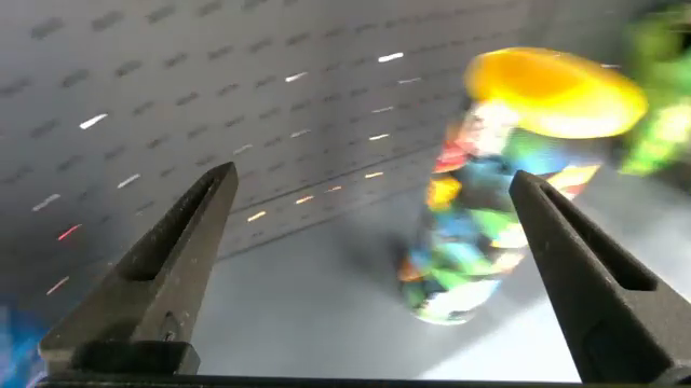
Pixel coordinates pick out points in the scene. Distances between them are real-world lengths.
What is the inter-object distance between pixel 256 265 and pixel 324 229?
0.071 metres

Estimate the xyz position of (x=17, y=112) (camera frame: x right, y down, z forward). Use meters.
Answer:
(-0.152, -0.041, 0.164)

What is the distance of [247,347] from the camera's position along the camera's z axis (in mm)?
255

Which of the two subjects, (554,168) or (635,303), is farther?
(554,168)

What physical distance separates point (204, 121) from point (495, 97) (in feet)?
0.532

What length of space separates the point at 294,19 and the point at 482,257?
0.180 meters

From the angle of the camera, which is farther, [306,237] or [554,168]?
[306,237]

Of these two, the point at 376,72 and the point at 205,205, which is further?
the point at 376,72

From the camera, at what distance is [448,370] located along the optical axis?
0.837 ft

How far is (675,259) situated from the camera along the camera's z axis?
35.7 cm

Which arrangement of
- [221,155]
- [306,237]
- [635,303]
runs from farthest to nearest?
1. [306,237]
2. [221,155]
3. [635,303]

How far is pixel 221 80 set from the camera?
7.84 inches

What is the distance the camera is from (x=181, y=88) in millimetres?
192

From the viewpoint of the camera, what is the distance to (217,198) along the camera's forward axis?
4.24 inches

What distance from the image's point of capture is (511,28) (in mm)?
286

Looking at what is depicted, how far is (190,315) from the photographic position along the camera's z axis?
8.9cm

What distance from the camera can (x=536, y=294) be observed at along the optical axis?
30.7 centimetres

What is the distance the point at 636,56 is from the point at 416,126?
1.027 feet

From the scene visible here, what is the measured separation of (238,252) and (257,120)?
0.422 feet

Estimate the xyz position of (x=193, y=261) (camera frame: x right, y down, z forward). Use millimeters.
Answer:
(-39, 16, 91)

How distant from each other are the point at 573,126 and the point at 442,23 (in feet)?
0.432

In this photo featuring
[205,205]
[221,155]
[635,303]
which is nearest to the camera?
[635,303]

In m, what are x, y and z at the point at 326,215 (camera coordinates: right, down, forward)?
(-0.017, 0.014, 0.338)
